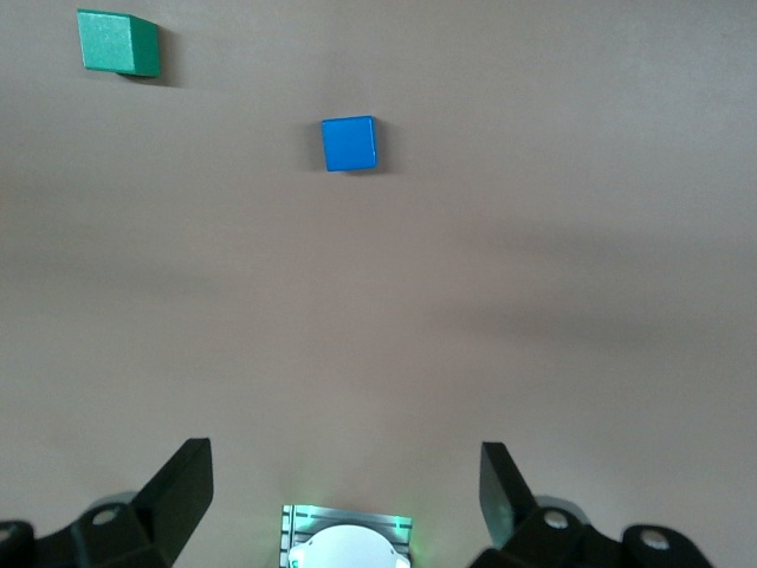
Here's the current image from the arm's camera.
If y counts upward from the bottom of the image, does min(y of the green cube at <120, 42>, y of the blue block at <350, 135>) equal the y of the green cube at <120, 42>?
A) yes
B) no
B

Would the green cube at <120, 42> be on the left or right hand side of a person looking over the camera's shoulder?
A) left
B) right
A

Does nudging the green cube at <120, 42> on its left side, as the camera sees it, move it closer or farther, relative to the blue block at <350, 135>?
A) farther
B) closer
B

